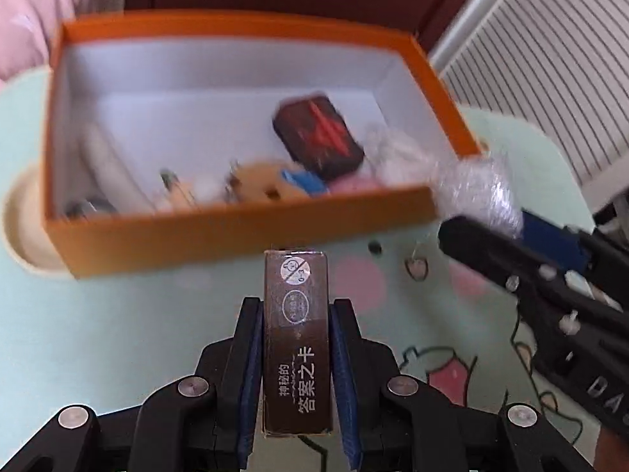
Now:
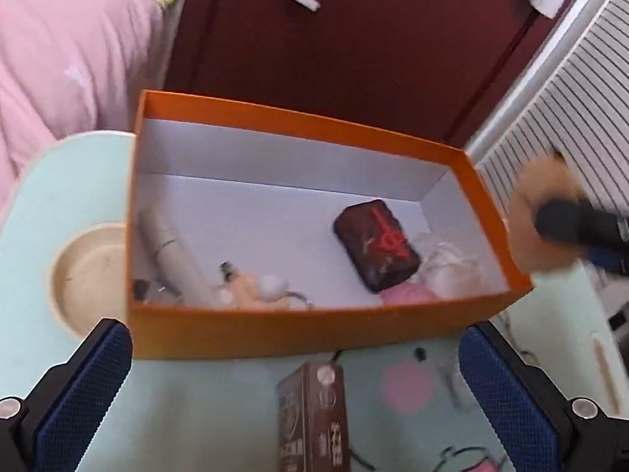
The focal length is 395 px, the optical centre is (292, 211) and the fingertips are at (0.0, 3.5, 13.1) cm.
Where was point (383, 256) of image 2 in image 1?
[318, 150]
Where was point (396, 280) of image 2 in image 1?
[338, 172]
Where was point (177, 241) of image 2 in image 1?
[114, 158]
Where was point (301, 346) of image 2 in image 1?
[242, 244]
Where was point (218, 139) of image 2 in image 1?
[146, 56]
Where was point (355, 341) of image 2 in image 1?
[300, 236]
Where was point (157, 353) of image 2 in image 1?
[97, 269]
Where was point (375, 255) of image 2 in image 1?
[311, 149]
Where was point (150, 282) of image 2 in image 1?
[83, 202]
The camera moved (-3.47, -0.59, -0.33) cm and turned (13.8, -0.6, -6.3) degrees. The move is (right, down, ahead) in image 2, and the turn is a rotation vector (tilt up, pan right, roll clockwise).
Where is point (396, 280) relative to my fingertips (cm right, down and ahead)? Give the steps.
Match in image 1: (338, 172)
Lens distortion: small
With the camera's turn undone = (338, 172) rotated by (-13.8, 0.6, 6.3) degrees = (341, 273)
Parallax in x = 341 − 396 = -55 px
Pixels from centre = 341 − 292 = 49 px
Depth = (focal length × move right − pixels from centre × move ahead) ÷ parallax = (395 × (-3.47) − 49 × (-0.33)) ÷ (-55) = (-1370.65 − (-16.17)) ÷ (-55) = -1354.48 ÷ (-55) = 24.6 cm
Right of the camera ≈ 6.6 cm
Down from the camera ≈ 4.5 cm
From the fingertips = (right, down, depth) − fingertips = (6.6, 4.5, 24.6) − (0.0, 3.5, 13.1) = (6.6, 1.0, 11.5) cm
Is that point where the fingertips would close? no
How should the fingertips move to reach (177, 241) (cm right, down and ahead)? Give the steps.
Match in image 1: (114, 158)
Lens distortion: too large to triangulate
Depth ≈ 20.4 cm
Right of the camera ≈ -6.1 cm
Down from the camera ≈ 1.6 cm
From the fingertips = (right, down, depth) − fingertips = (-6.1, 1.6, 20.4) − (0.0, 3.5, 13.1) = (-6.1, -1.9, 7.3) cm
Is that point where the fingertips would close? no
